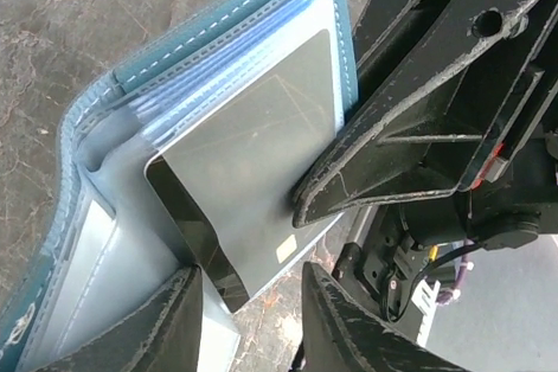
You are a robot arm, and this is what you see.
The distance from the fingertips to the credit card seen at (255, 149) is 1.6 inches.
